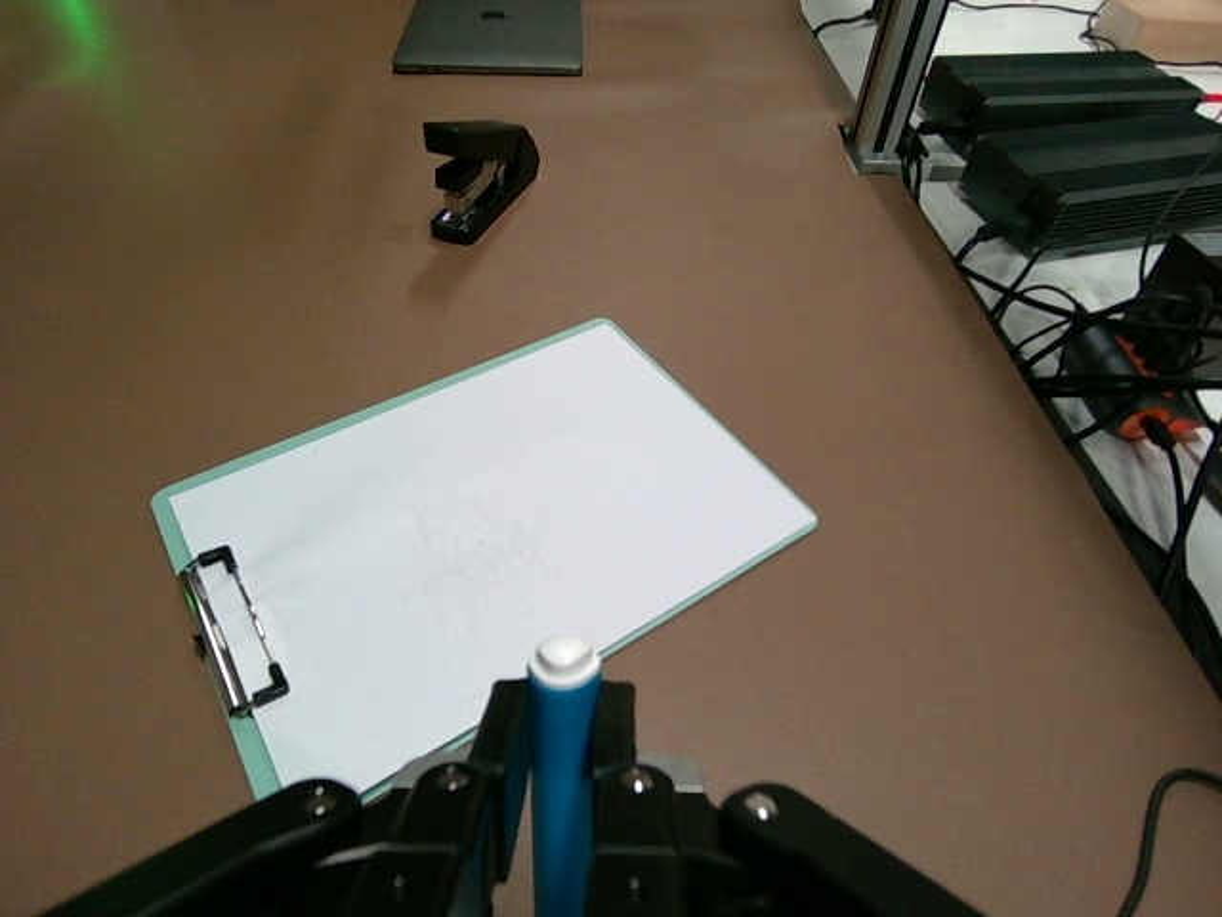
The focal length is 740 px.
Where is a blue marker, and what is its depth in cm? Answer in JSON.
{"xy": [566, 669], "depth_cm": 14.2}
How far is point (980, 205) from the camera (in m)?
0.674
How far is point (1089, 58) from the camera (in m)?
0.793
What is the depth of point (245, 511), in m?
0.405
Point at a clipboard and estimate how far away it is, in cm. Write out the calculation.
Location: (531, 497)
Edges: (232, 653), (747, 451)
Apparent span = sqrt((747 - 232)^2 + (653 - 451)^2) = 553 px
True span: about 29.9 cm
Depth = focal length * true span / apparent span = 740 * 29.9 / 553 = 40.0 cm
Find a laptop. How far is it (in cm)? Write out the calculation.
Location: (451, 37)
Edges: (401, 37), (581, 37)
Apparent span = 581 - 401 = 180 px
True span: about 21.0 cm
Depth = focal length * true span / apparent span = 740 * 21.0 / 180 = 86.3 cm
